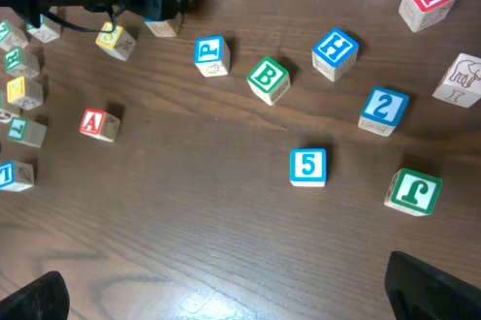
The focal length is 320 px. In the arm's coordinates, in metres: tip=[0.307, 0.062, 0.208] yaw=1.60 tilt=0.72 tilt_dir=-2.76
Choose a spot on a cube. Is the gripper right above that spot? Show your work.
Cube: at (471, 74)
Going straight down, the gripper lands at: (283, 261)
Gap right in the picture: about 0.157 m
Gap up in the picture: about 0.146 m
Picture right, in the arm's axes = (cos(yaw), sin(yaw)) = (cos(1.60), sin(1.60)) = (-0.029, 1.000)
Picture up, in the arm's axes = (-sin(yaw), cos(yaw)) = (-1.000, -0.029)
Move = gap right * picture right + gap up * picture up = 0.157 * (-0.029, 1.000) + 0.146 * (-1.000, -0.029) = (-0.151, 0.153) m
Goal = tip + move = (0.307, 0.062) + (-0.151, 0.153) = (0.156, 0.215) m
Distance to move = sqrt((-0.151)^2 + 0.153^2) = 0.215 m
Lined up (within 0.02 m)? 0.215 >= 0.02, so no
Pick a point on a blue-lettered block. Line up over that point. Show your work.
Blue-lettered block: at (307, 163)
Going straight down, the gripper lands at: (283, 261)
Gap right in the picture: about 0.027 m
Gap up in the picture: about 0.084 m
Picture right, in the arm's axes = (cos(yaw), sin(yaw)) = (cos(1.60), sin(1.60)) = (-0.029, 1.000)
Picture up, in the arm's axes = (-sin(yaw), cos(yaw)) = (-1.000, -0.029)
Move = gap right * picture right + gap up * picture up = 0.027 * (-0.029, 1.000) + 0.084 * (-1.000, -0.029) = (-0.085, 0.025) m
Goal = tip + move = (0.307, 0.062) + (-0.085, 0.025) = (0.222, 0.087) m
Distance to move = sqrt((-0.085)^2 + 0.025^2) = 0.089 m
Lined up before moving (within 0.02 m)? 0.089 >= 0.02, so no
